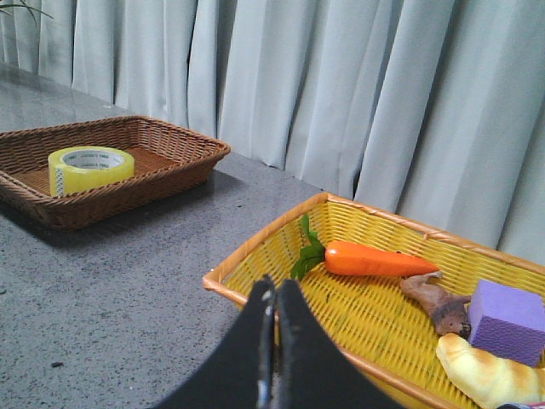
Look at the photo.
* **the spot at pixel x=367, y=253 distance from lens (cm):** 50
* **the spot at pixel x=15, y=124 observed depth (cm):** 85
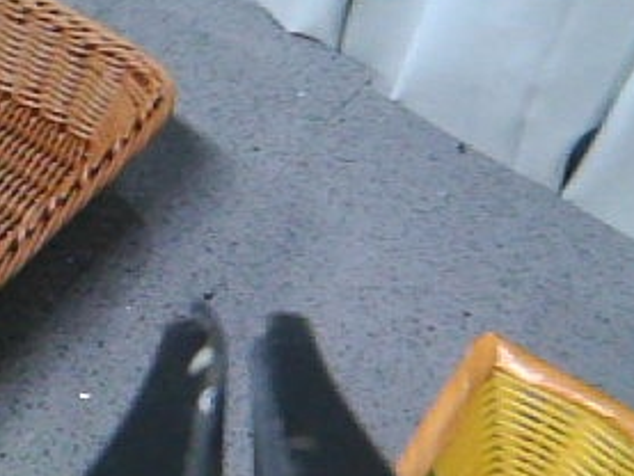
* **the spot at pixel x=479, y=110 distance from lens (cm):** 64
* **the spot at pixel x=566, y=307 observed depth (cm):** 62
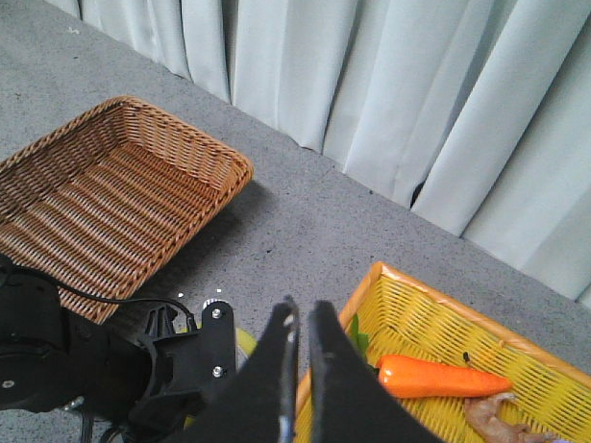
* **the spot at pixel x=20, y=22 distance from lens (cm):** 86
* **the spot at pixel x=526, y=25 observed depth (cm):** 43
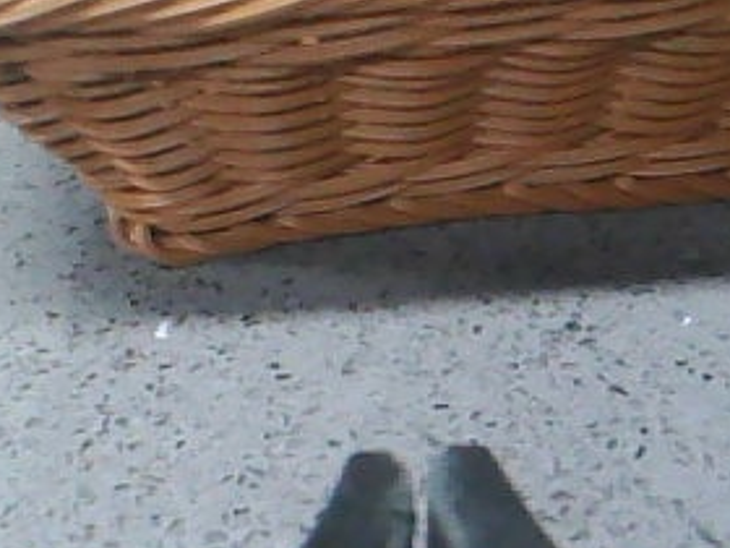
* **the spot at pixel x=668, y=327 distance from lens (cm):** 21
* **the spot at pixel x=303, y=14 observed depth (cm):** 18
